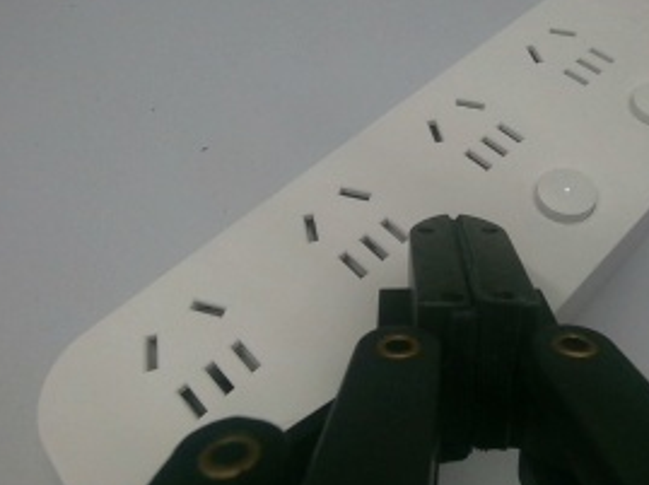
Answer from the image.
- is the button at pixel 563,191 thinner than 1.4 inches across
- yes
